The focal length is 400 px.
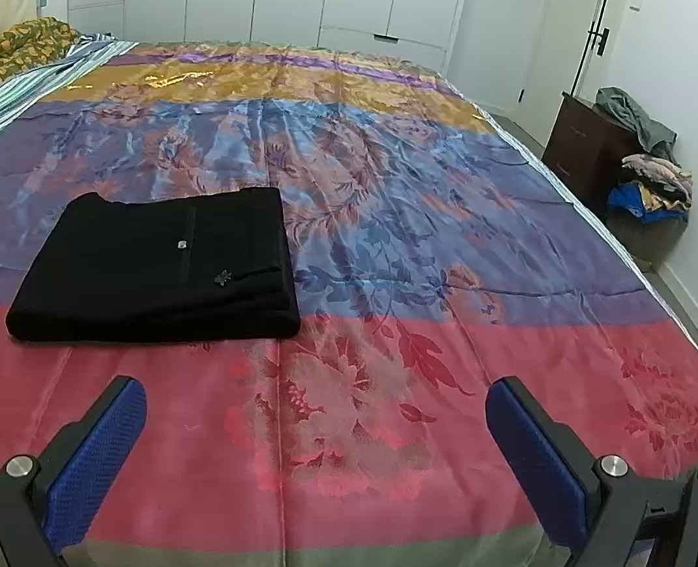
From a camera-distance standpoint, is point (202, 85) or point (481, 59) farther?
point (481, 59)

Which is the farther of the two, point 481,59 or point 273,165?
point 481,59

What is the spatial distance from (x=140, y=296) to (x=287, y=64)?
1.12 meters

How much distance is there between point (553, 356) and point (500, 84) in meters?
3.02

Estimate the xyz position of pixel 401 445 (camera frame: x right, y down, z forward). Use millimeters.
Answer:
(47, 139, 323)

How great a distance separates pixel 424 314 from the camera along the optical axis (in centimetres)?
45.9

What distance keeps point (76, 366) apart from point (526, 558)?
17.78 inches

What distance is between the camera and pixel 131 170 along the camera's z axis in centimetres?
58.0

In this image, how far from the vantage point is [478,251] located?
1.879ft

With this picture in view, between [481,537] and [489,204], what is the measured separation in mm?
558

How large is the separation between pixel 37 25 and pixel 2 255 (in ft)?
4.17

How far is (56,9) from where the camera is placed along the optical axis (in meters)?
1.43

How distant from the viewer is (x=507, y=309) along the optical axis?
0.49 metres

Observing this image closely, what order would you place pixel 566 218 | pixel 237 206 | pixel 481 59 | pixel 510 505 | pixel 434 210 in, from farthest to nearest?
pixel 481 59 → pixel 566 218 → pixel 434 210 → pixel 237 206 → pixel 510 505

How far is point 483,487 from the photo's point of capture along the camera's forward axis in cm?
28.3

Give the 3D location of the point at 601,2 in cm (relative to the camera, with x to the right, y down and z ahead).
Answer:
(176.5, -182.5, 178.3)

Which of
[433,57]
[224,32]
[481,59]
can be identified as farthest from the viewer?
[481,59]

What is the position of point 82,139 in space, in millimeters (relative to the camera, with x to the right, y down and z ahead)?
(-527, -285, 631)

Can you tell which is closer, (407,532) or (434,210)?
(407,532)

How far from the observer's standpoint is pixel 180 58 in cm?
114.2

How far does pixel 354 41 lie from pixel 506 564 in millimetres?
2470

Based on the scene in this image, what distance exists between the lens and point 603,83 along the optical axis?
197.4cm

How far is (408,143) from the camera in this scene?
2.666 feet
